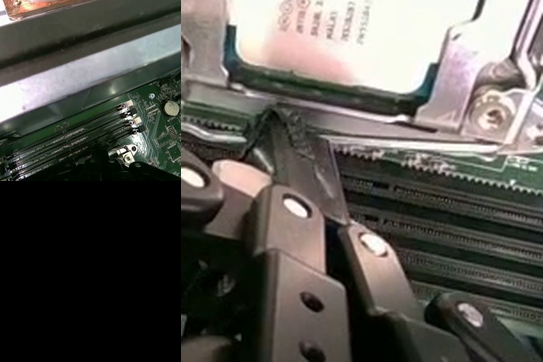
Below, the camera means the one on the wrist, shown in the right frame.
Q: What depth would a depth sensor at the camera report for pixel (183, 171), in metres? Tell me briefly.
A: Estimated at 0.115 metres.
Q: Estimate the distance between the camera and pixel (301, 227). Answer in metres. Tell me briefly.
A: Looks like 0.116 metres.
Q: How far off is pixel (444, 325) from whoever took this picture, in metres? Tell me briefly.
A: Depth: 0.124 metres.
Q: Between pixel (312, 27) and pixel (181, 123), how far is it, in metres? Tell me briefly.
A: About 0.043 metres, straight-line.
